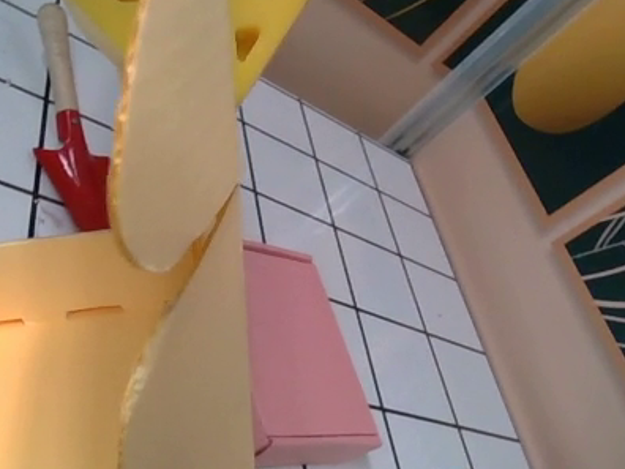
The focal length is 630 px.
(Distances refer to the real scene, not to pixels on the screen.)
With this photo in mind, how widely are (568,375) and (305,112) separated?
1.329ft

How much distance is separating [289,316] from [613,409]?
14.64 inches

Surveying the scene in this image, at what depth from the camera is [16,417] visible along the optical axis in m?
0.208

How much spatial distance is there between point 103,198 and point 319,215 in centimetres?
26.5

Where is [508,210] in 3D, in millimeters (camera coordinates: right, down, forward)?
(233, -27, 785)

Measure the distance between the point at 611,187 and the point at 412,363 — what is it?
12.00 inches

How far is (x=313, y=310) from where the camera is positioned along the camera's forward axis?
455 millimetres

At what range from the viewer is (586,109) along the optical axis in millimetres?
761

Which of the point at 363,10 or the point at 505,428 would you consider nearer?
the point at 505,428

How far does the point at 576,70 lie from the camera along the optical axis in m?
0.789

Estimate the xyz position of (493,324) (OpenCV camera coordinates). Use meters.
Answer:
(0.204, 0.104, 0.734)

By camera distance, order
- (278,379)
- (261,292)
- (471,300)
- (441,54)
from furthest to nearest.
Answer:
1. (441,54)
2. (471,300)
3. (261,292)
4. (278,379)

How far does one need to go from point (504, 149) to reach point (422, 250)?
18.7 cm

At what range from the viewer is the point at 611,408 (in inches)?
24.42

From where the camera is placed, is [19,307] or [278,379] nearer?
[19,307]

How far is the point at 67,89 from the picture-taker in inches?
17.52

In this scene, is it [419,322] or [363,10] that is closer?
[419,322]

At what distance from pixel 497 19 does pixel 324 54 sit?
223 mm

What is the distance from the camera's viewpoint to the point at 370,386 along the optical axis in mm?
519

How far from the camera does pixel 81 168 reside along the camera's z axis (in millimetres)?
419

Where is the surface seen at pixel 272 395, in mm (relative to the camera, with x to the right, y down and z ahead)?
(-25, 98, 372)

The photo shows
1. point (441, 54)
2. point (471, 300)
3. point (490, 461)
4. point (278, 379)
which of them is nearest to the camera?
point (278, 379)

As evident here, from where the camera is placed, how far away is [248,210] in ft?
1.808
